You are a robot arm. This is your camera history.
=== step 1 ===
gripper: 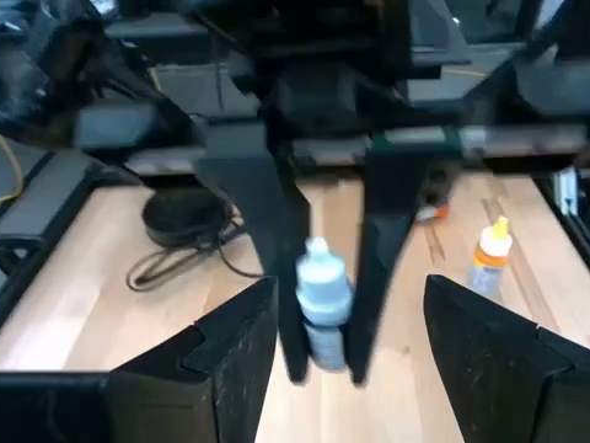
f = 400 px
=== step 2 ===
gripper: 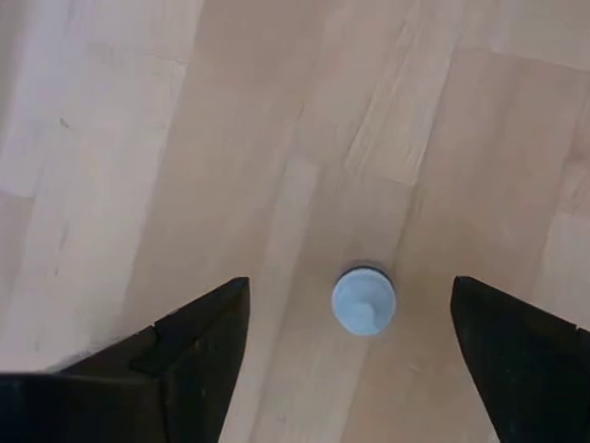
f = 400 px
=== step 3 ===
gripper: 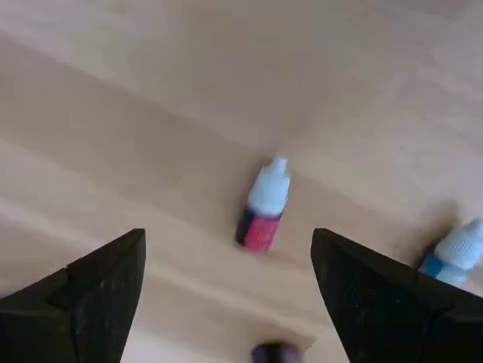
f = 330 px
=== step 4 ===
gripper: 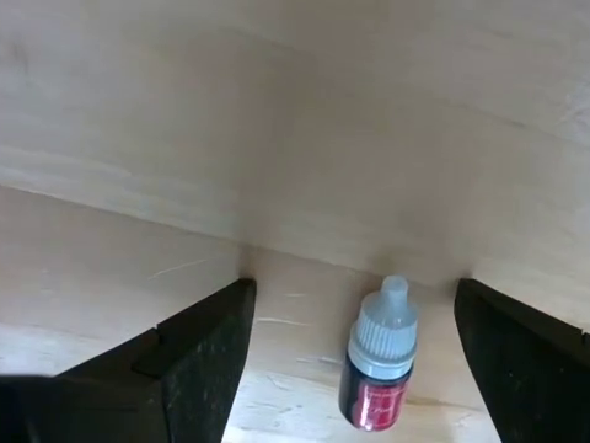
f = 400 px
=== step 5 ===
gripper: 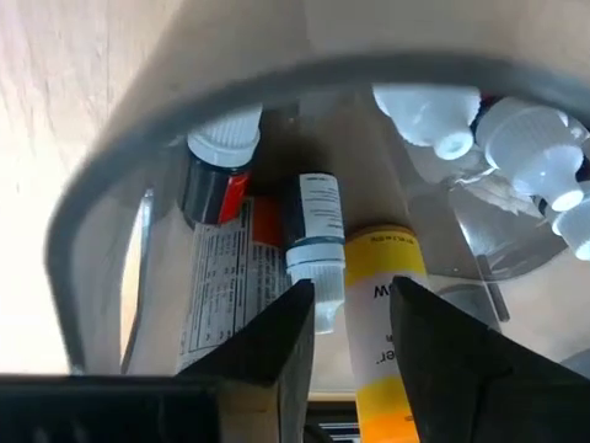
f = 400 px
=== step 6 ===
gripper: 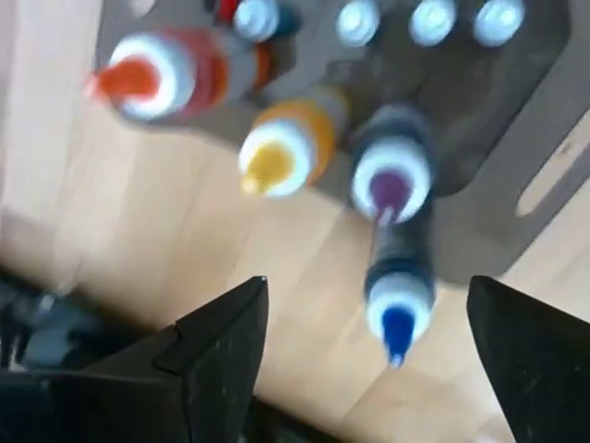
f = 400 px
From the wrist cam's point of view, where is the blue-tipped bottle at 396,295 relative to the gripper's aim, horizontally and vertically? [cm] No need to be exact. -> To face the blue-tipped bottle at 396,295 head-on, the hand should translate 2 cm to the right and 3 cm down.
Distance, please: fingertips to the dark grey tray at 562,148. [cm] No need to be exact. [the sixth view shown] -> The gap between the jaw tips and the dark grey tray at 562,148 is about 18 cm.
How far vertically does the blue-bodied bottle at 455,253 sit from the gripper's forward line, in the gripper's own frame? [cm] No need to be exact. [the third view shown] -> To bring the jaws onto the blue-bodied bottle at 455,253 vertically in the wrist view, the gripper should travel 3 cm down.
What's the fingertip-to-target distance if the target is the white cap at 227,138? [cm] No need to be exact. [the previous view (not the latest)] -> The separation between the fingertips and the white cap at 227,138 measures 5 cm.
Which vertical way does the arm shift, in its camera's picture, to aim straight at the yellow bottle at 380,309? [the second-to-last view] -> In the wrist camera frame, the gripper points at the yellow bottle at 380,309 by going down.
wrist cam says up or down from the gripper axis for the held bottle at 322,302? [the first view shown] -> To line up on the held bottle at 322,302, the camera view shows the gripper should go down.
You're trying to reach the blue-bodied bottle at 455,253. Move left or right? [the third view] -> The blue-bodied bottle at 455,253 is positioned to the gripper's right.
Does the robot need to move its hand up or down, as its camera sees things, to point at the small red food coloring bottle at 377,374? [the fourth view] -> The gripper, to aim squarely at the small red food coloring bottle at 377,374, must move in the image down.
